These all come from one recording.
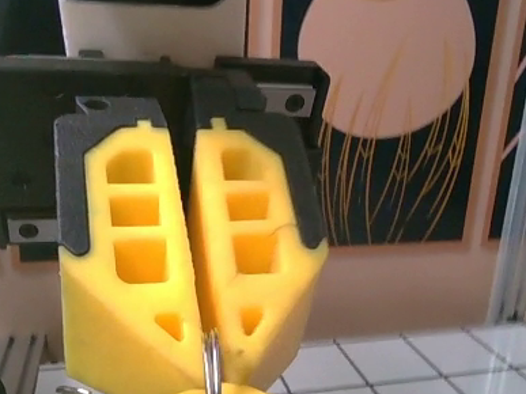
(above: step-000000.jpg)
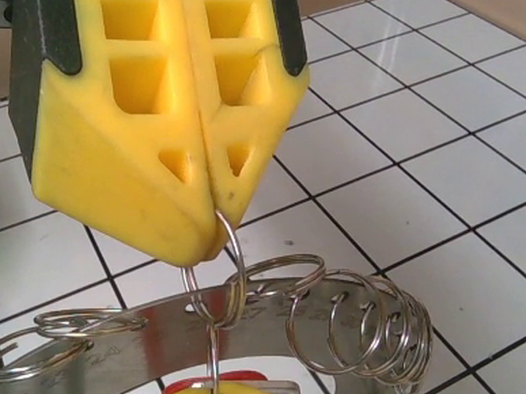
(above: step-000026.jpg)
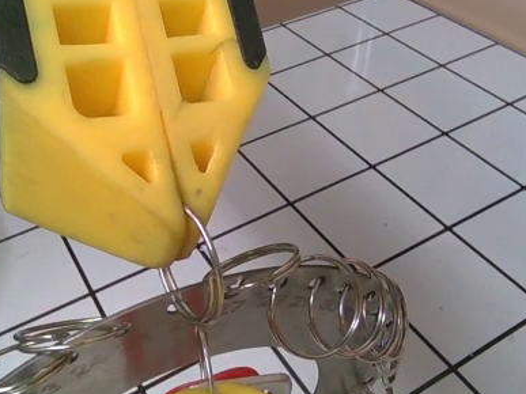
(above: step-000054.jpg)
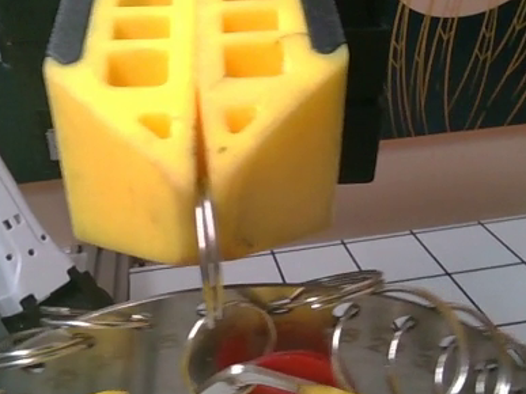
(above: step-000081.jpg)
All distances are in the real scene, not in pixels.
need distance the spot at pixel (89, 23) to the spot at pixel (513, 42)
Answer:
794 millimetres.
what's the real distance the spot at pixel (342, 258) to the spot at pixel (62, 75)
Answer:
668 millimetres.
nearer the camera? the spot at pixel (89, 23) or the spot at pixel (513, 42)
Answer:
The spot at pixel (89, 23).
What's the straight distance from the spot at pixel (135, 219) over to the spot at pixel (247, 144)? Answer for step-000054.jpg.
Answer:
492 millimetres.
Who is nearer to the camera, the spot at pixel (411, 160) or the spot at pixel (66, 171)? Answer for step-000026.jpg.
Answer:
The spot at pixel (66, 171).
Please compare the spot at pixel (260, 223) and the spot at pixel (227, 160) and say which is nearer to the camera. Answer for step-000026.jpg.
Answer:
The spot at pixel (227, 160).
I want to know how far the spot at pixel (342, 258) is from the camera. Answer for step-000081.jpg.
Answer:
730 millimetres.
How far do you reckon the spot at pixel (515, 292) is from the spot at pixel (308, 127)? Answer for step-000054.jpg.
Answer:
266 millimetres.
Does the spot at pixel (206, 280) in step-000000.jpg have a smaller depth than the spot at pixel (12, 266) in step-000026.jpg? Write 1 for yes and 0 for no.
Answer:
1
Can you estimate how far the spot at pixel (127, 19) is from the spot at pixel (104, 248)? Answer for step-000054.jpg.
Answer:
42 millimetres.
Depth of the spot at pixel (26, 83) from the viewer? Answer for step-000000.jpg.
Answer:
128 millimetres.
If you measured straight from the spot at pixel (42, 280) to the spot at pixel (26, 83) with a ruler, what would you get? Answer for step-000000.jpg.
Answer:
642 millimetres.
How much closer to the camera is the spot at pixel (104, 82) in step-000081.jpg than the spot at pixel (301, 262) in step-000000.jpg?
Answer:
26 millimetres.
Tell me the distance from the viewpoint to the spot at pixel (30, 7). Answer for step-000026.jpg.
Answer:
88 millimetres.
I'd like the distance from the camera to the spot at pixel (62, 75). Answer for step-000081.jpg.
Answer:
85 millimetres.
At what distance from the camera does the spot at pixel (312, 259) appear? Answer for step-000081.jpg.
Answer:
729 millimetres.
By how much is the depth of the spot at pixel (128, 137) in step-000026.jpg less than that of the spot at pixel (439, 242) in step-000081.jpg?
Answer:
670 millimetres.
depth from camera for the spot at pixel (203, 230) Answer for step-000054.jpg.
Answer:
93 millimetres.
